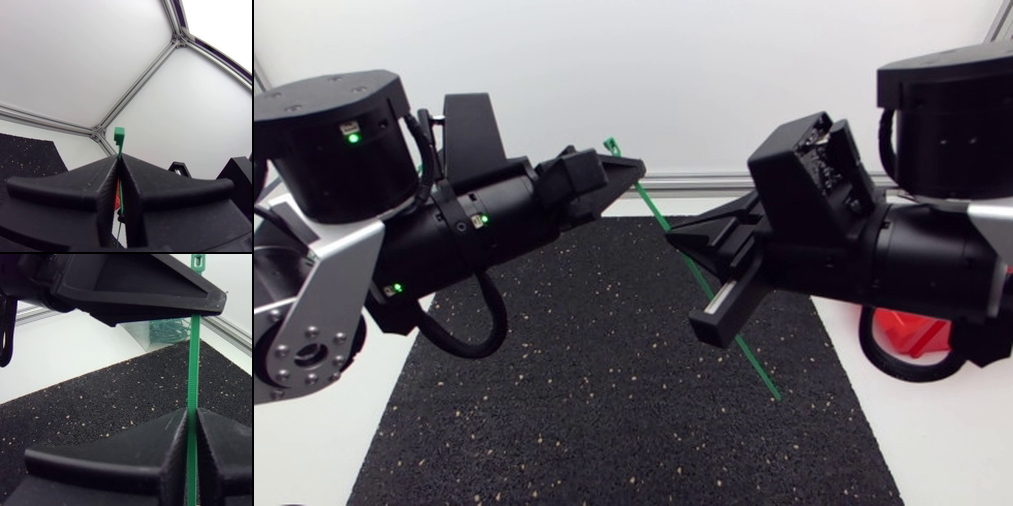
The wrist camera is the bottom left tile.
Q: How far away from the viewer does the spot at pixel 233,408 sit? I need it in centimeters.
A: 42.5 cm
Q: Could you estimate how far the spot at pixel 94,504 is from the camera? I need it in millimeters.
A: 40 mm
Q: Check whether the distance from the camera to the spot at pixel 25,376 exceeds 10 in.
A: Yep
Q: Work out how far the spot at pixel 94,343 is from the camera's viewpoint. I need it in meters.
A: 0.626 m
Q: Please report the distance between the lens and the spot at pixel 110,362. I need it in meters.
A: 0.561 m
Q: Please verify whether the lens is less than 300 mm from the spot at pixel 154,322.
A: Nope
